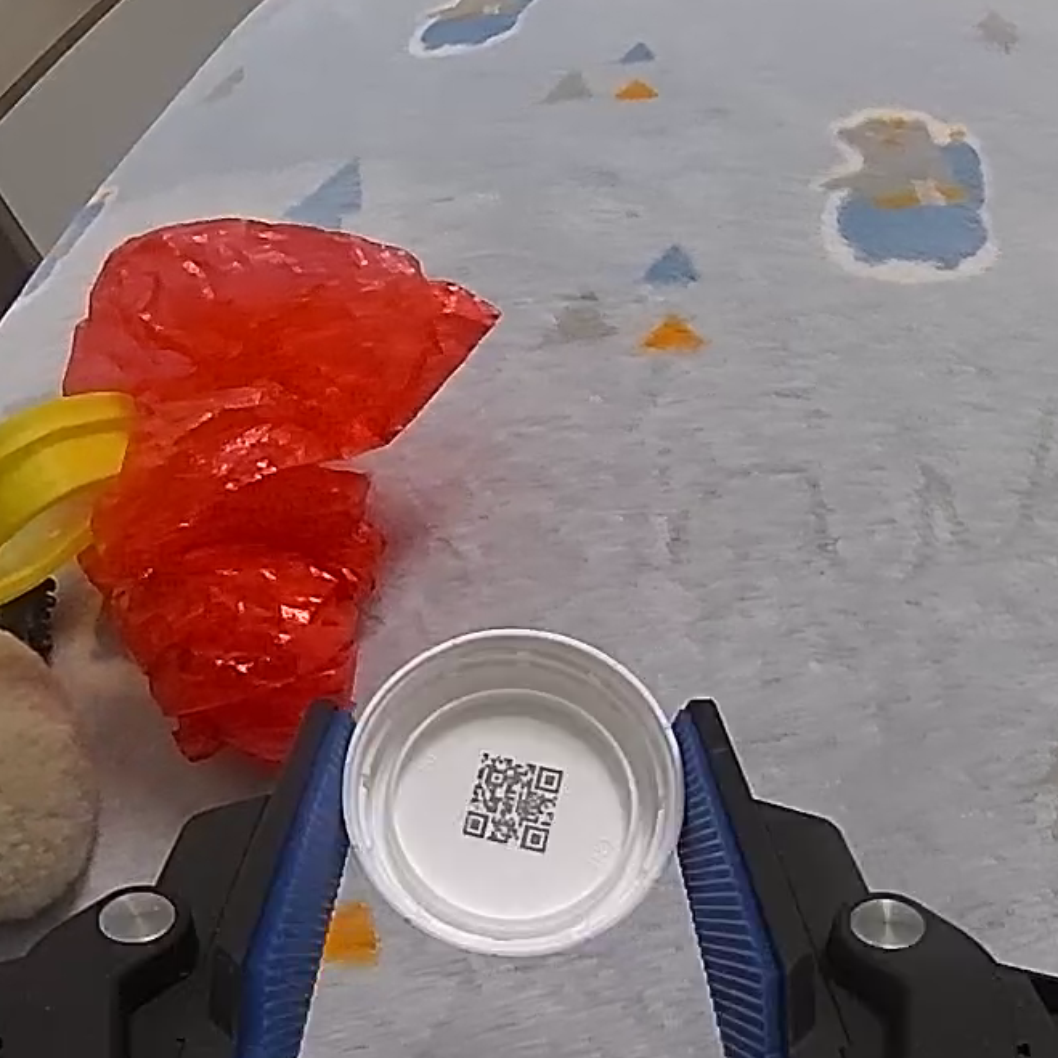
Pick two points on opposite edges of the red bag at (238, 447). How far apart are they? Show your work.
True size ≈ 10.6 cm
Opposite edges: (148, 681), (322, 230)
Apparent size = √((322 − 148)² + (681 − 230)²) = 483 px
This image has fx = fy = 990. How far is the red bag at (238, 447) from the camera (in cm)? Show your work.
Distance = focal length × true size ÷ apparent size = 990 × 10.6 ÷ 483 = 21.7 cm
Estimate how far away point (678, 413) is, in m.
0.249
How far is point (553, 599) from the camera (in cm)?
22.5
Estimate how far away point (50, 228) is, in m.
0.787
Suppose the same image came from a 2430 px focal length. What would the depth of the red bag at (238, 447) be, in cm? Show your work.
Distance = focal length × true size ÷ apparent size = 2430 × 10.6 ÷ 483 = 53.3 cm
